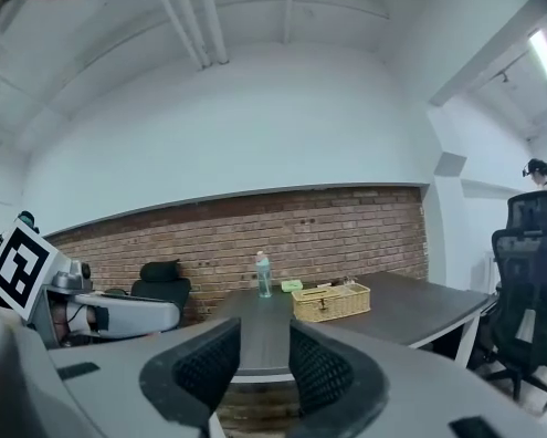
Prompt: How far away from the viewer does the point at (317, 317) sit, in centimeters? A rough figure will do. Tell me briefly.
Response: The point at (317, 317) is at a depth of 55 cm.

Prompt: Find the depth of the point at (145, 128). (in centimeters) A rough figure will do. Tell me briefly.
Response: The point at (145, 128) appears at a camera distance of 115 cm.

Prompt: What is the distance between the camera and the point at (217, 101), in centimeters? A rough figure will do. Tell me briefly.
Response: Looking through the camera, the point at (217, 101) is about 119 cm away.

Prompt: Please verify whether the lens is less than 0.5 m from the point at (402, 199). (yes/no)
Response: No.

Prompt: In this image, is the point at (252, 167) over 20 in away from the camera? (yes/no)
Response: Yes.

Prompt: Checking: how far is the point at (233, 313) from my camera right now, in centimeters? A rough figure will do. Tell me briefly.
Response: The camera is separated from the point at (233, 313) by 70 cm.

